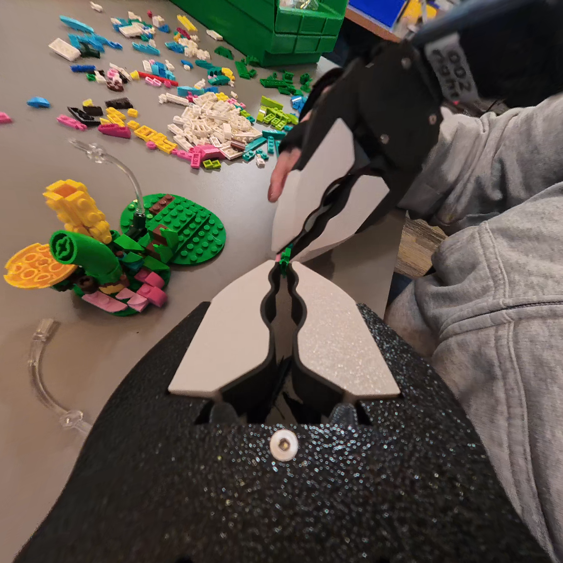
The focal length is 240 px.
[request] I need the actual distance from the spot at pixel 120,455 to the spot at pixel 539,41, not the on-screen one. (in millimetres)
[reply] 193 mm
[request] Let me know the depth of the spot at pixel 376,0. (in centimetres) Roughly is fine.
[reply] 123 cm
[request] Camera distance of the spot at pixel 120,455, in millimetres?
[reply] 51 mm
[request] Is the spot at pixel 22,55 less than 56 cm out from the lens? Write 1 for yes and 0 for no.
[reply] 1
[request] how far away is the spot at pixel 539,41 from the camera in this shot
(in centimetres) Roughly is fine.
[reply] 9 cm
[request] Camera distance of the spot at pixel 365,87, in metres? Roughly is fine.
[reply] 0.14 m
